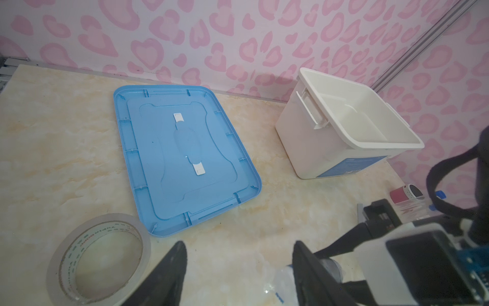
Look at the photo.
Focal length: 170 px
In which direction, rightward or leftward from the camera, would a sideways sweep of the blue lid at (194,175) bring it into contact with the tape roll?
leftward

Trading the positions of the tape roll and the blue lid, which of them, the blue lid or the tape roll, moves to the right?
the tape roll

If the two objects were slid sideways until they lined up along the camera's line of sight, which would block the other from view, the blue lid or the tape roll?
the tape roll

